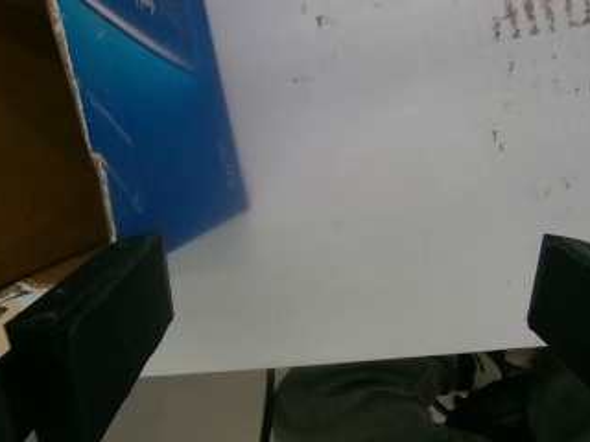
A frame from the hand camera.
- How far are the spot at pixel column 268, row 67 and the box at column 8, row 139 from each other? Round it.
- 7 inches
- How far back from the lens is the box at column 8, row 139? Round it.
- 9 inches
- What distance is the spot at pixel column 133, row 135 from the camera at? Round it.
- 7 inches
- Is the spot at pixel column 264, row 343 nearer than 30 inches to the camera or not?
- yes
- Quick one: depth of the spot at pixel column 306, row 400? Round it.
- 20 inches
